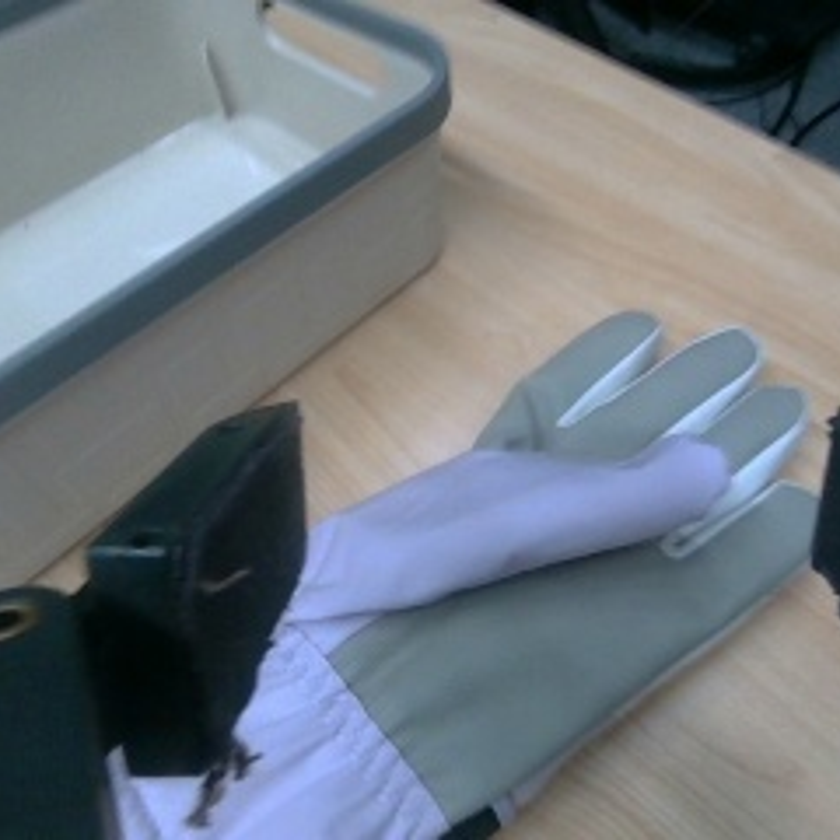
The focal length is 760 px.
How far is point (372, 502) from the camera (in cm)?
23.6
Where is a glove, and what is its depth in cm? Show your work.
Position in the image: (516, 589)
Opposite edges: (366, 500), (575, 745)
Apparent size = sqrt((575 - 366)**2 + (745 - 500)**2) = 322 px
Actual size ~ 9.2 cm
Distance = focal length * actual size / apparent size = 760 * 9.2 / 322 = 21.7 cm
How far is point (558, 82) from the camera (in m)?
0.424
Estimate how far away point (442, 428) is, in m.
0.291
